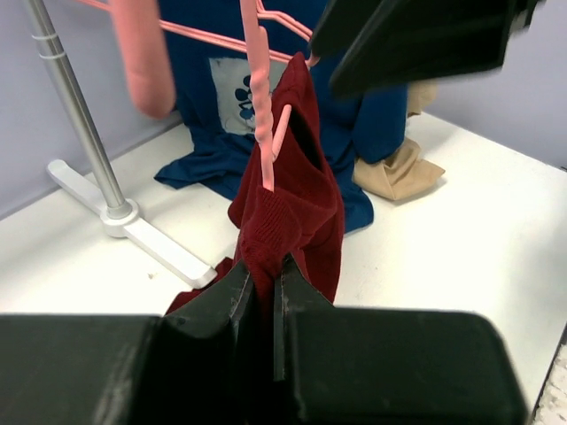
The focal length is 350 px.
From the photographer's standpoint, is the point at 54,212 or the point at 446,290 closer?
the point at 446,290

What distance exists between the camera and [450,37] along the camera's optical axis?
0.159m

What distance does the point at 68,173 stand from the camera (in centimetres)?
57.1

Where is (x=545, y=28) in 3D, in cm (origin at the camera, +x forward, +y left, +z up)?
(56.6, -43.7, 31.2)

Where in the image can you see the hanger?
(262, 115)

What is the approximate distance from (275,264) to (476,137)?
2.286 ft

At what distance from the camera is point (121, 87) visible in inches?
23.63

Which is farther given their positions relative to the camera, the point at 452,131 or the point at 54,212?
the point at 452,131

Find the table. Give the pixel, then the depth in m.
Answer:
[461, 221], 0.536 m

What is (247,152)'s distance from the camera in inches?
23.78

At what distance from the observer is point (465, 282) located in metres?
0.466

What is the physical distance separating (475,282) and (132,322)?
0.519 m

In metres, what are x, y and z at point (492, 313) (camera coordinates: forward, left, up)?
(0.437, -0.270, -0.122)

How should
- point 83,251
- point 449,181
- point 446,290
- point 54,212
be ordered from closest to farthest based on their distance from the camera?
point 446,290 → point 83,251 → point 54,212 → point 449,181

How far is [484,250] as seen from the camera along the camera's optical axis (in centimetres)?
50.1

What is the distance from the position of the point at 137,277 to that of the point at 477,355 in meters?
0.489

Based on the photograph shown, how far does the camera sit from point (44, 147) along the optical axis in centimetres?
55.9

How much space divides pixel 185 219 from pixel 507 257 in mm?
478

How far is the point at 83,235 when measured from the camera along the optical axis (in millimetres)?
517
